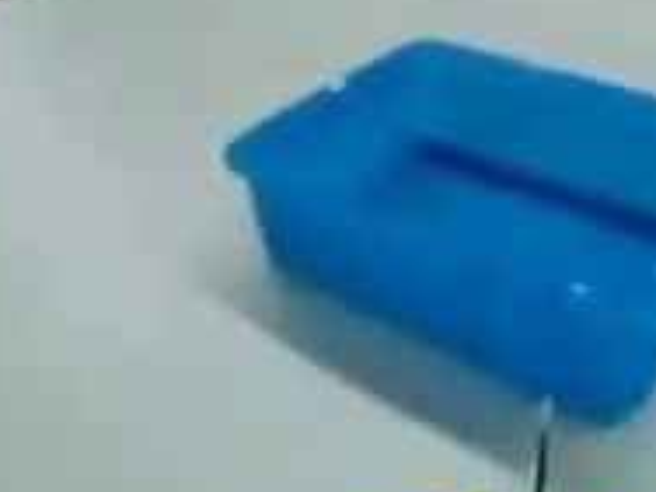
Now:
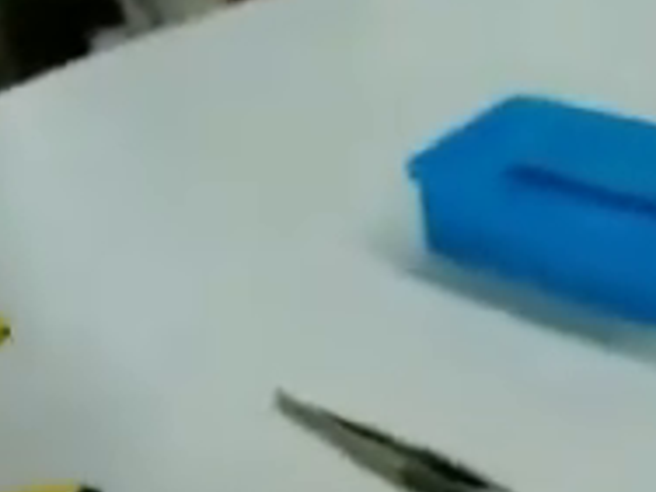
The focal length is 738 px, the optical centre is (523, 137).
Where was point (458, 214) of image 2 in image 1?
[312, 225]
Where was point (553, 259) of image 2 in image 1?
[437, 302]
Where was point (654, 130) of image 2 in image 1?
[614, 98]
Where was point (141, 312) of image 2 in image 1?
out of view
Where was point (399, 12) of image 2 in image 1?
out of view
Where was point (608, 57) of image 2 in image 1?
out of view
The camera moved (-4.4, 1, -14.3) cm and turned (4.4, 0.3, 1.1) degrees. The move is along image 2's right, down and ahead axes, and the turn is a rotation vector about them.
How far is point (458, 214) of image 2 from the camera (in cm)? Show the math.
In image 1: (312, 225)
Lens distortion: too large to triangulate
Estimated depth: about 39.8 cm
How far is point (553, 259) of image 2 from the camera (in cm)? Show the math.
In image 1: (437, 302)
Lens distortion: small
With the camera's turn undone = (437, 302) rotated by (-4.4, -0.3, -1.1) degrees = (435, 364)
Disparity in x = 435 - 553 = -118 px
Pixels from centre = 435 - 523 = -88 px
Depth = (focal length * move right - pixels from centre * move ahead) / disparity = (738 * (-4.4) - (-88) * (-14.3)) / (-118) = (-3247.2 - 1258.4) / (-118) = -4505.6 / (-118) = 38.2 cm
